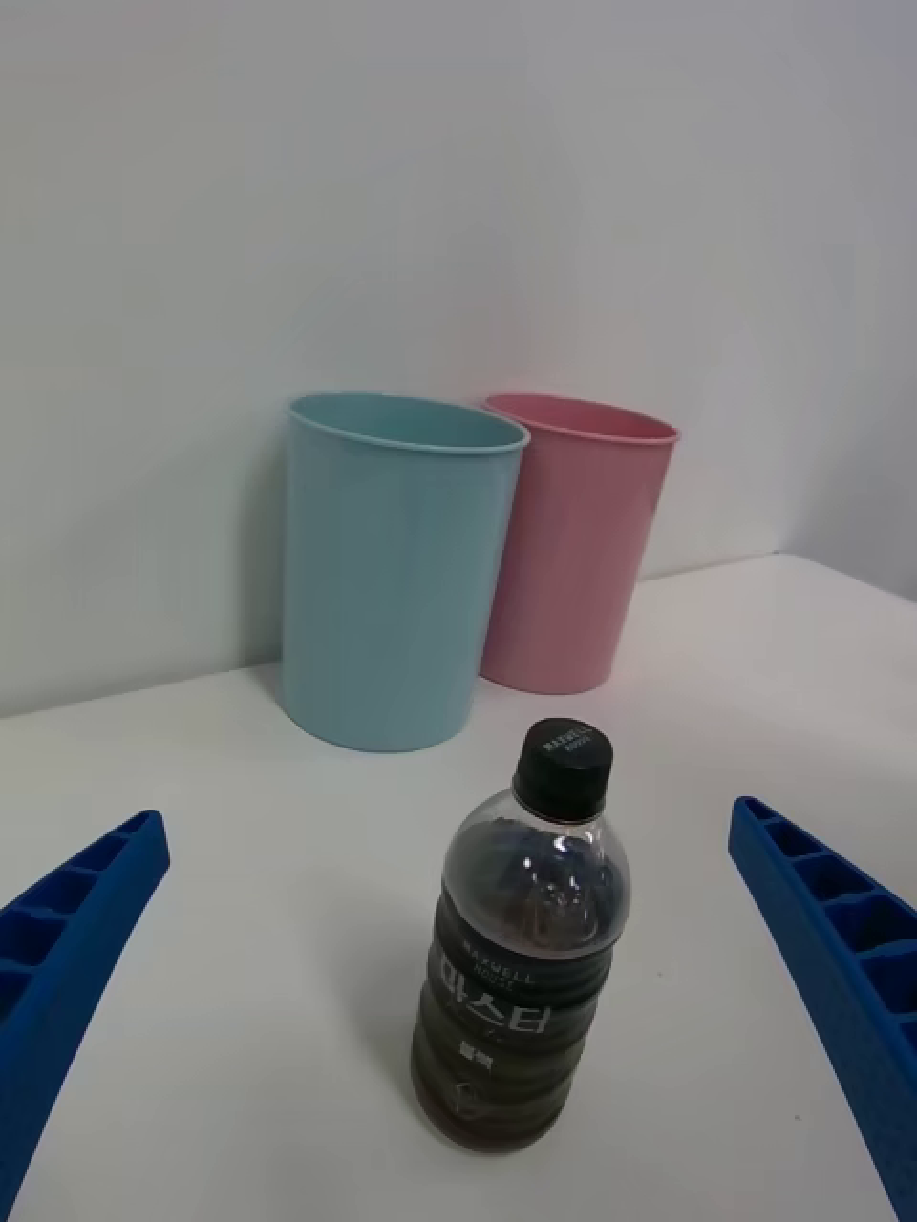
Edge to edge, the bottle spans 66 mm.
